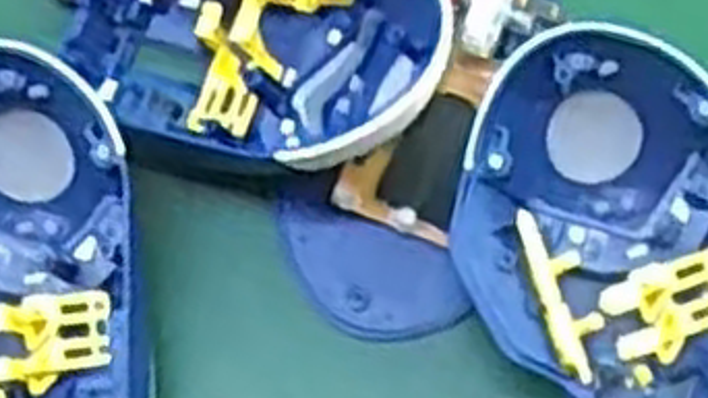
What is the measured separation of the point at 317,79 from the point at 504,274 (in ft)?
0.250

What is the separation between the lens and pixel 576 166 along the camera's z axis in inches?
15.16

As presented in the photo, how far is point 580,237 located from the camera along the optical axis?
0.375 metres

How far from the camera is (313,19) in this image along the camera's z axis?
1.264 feet

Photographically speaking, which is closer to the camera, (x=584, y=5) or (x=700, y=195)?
(x=700, y=195)

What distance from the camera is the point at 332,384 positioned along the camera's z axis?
381 mm

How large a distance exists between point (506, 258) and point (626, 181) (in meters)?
0.048

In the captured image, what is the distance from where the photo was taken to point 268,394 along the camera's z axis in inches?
15.03

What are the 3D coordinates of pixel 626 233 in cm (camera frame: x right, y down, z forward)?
(7.2, 0.9, 37.6)

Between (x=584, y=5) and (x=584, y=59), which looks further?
(x=584, y=5)

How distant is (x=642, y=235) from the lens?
0.375 metres

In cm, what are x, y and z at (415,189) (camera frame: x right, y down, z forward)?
(1.7, -0.3, 38.7)

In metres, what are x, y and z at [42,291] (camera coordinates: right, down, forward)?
(-0.081, 0.024, 0.378)

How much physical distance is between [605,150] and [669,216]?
0.026 metres

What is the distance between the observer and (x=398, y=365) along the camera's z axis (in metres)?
0.381

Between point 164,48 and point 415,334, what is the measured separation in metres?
0.108

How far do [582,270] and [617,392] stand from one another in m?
0.033

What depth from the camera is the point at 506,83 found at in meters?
0.362

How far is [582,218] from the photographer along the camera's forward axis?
37.8cm
